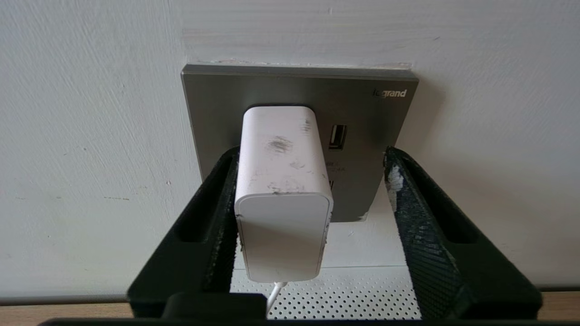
Prompt: Are the camera and the adapter @ [282, 190] separated by more than 140mm?
Response: No

Prompt: What's the distance to the spot at pixel [120, 305] from the camera position? A rough figure will do.
Response: 229mm

Prompt: Pick the farther one: the spot at pixel [36, 92] or the spot at pixel [195, 213].
Response: The spot at pixel [36, 92]

Prompt: Is the spot at pixel [66, 108] more distant from the camera than 74mm?
Response: Yes

